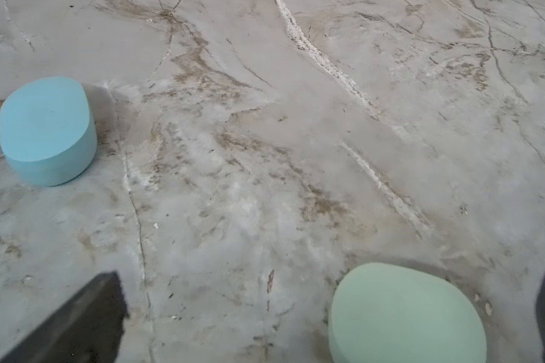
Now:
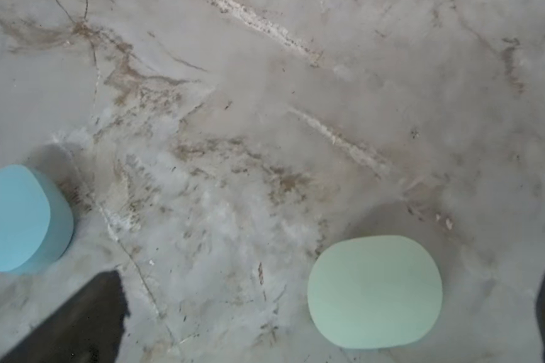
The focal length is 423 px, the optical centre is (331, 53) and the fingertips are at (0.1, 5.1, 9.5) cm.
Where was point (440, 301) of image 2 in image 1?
out of view
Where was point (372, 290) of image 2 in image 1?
[407, 324]
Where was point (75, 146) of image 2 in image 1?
[122, 98]
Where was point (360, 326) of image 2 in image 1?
[386, 357]
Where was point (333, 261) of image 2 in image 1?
[369, 278]
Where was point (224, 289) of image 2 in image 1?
[226, 281]
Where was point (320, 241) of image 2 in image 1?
[344, 272]
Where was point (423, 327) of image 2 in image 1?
out of view
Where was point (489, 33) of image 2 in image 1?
out of view
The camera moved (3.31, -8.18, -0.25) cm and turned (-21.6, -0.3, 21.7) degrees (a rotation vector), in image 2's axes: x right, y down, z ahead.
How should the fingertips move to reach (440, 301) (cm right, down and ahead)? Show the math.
Same point in image 1: out of view, so can't triangulate
Depth ≈ 17.9 cm
Right of the camera ≈ 4.6 cm
Down from the camera ≈ 9.8 cm
From the fingertips = (right, down, depth) - fingertips = (4.6, 9.8, 17.9) - (0.1, 5.1, 9.5) = (4.5, 4.7, 8.4) cm
Would the fingertips close on that exact spot? no
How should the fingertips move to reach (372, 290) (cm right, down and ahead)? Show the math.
Same point in image 1: (407, 324)
Lens distortion: small
Without the rotation = (407, 324) rotated by (21.6, 0.3, -21.7) degrees = (454, 100)
Disparity in y = 100 - 290 = -190 px
Pixels from centre = 100 - 53 = 47 px
Depth = (focal length × move down - pixels from centre × move ahead) / disparity = (423 × (-8.18) - 47 × (-0.25)) / (-190) = (-3460.14 - (-11.75)) / (-190) = -3448.39 / (-190) = 18.1 cm
Right of the camera ≈ 1.8 cm
Down from the camera ≈ 9.5 cm
From the fingertips = (right, down, depth) - fingertips = (1.8, 9.5, 18.1) - (0.1, 5.1, 9.5) = (1.7, 4.4, 8.6) cm
Would the fingertips close on that exact spot? no
